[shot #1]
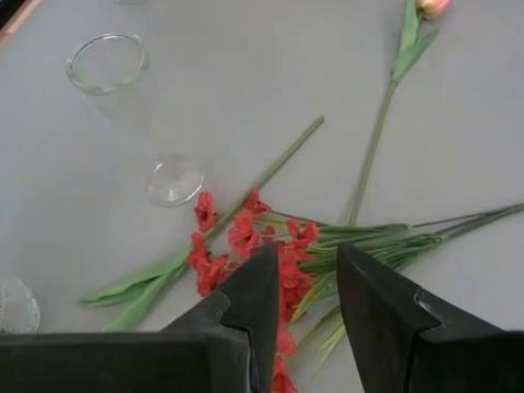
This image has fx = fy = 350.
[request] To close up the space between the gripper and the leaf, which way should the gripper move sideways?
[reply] right
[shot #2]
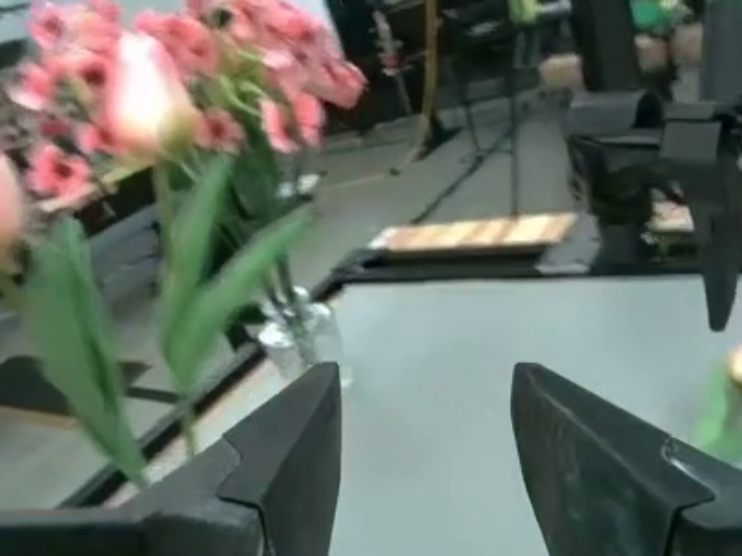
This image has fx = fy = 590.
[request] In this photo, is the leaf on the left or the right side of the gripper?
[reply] left
